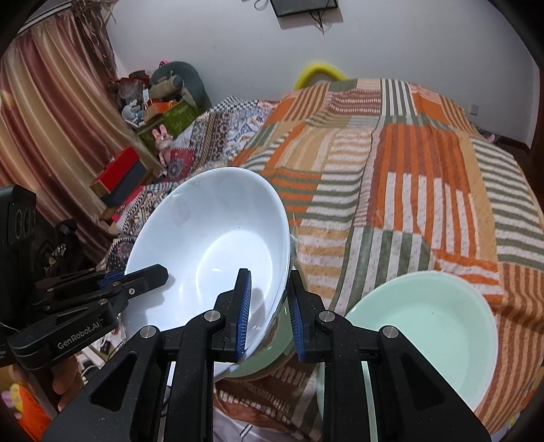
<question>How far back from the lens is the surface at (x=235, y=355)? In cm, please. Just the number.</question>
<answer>6.3</answer>
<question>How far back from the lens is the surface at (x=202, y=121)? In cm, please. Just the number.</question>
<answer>85.2</answer>
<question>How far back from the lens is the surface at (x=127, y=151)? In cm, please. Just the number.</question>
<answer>84.9</answer>
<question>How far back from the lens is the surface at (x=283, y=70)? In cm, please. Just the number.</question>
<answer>117.5</answer>
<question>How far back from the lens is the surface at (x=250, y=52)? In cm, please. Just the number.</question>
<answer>110.0</answer>
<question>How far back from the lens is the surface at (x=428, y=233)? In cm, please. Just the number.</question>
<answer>19.0</answer>
